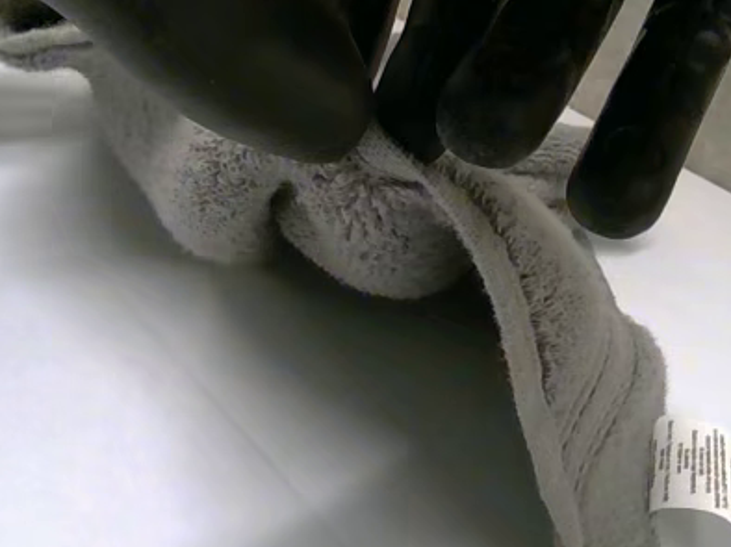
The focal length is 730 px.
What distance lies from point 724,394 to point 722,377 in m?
0.01

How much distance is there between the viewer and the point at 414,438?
0.25 metres

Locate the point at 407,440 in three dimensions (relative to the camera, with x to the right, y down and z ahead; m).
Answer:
(0.014, 0.055, 0.245)

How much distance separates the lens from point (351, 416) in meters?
0.25

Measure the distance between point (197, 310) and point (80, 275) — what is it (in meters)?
0.04

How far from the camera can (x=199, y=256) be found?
0.29 meters

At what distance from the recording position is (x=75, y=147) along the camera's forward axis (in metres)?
0.34

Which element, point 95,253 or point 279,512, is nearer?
point 279,512

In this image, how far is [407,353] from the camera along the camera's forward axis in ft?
0.92

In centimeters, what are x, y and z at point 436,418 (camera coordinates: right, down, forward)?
(2.5, 5.0, 25.7)

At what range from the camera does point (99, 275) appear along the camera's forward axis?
0.28 m

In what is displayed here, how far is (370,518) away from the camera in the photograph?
0.708 ft

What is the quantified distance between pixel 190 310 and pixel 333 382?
0.06m

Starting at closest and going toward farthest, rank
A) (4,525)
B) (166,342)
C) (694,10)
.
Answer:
(694,10) → (4,525) → (166,342)

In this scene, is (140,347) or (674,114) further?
(140,347)

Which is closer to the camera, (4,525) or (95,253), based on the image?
(4,525)

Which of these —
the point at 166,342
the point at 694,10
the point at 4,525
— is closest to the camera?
the point at 694,10

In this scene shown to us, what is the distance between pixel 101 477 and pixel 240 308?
0.288 ft

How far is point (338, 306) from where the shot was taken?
0.961 feet

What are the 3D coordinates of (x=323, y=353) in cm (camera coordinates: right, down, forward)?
(-1.5, 2.9, 26.9)

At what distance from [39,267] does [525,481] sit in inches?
7.34

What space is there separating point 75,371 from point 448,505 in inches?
4.81

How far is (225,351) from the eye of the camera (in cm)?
25.7
